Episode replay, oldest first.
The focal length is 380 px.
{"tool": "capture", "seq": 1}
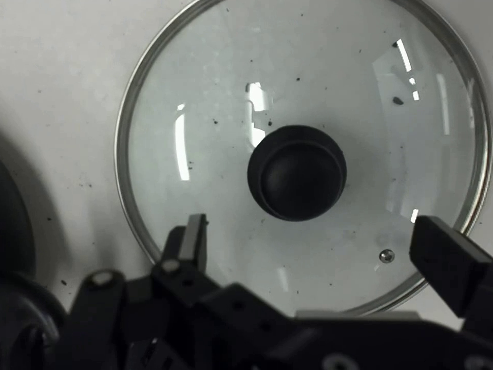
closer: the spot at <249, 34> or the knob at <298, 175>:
the knob at <298, 175>
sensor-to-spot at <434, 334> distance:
0.092 metres
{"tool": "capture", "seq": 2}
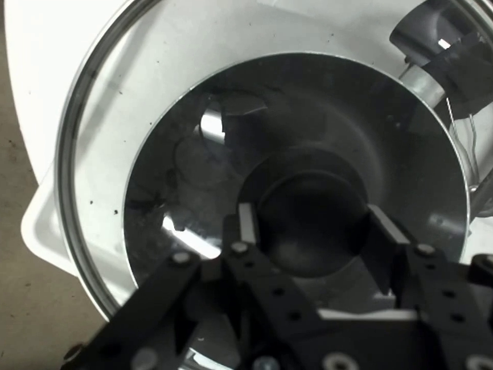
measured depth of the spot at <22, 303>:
1.175 metres
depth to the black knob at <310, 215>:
0.150 metres
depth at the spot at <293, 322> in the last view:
0.087 metres
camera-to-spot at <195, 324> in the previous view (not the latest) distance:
0.098 metres
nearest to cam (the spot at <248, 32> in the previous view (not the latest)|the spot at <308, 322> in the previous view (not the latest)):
the spot at <308, 322> in the previous view (not the latest)
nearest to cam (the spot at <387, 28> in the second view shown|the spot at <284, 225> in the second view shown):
the spot at <284, 225> in the second view shown
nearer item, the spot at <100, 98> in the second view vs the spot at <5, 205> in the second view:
the spot at <100, 98> in the second view
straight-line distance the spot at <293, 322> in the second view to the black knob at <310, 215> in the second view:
0.068 metres
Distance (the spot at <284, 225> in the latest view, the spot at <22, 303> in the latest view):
1.306 metres
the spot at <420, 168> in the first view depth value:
0.258 metres
